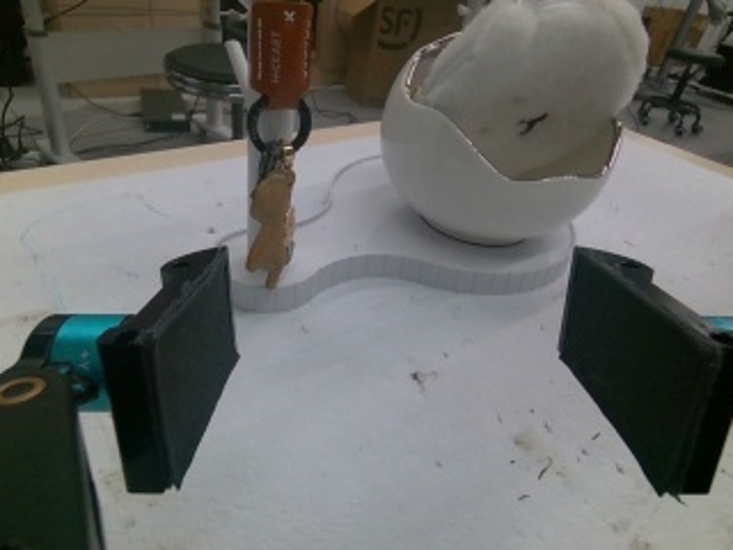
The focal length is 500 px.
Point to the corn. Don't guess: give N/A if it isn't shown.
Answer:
N/A
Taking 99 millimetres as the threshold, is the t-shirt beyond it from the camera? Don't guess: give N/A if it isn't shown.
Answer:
N/A
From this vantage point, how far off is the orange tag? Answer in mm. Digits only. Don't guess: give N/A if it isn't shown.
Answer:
195
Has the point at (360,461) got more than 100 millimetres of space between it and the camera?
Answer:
yes
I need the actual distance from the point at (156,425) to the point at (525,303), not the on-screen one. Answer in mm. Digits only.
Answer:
244
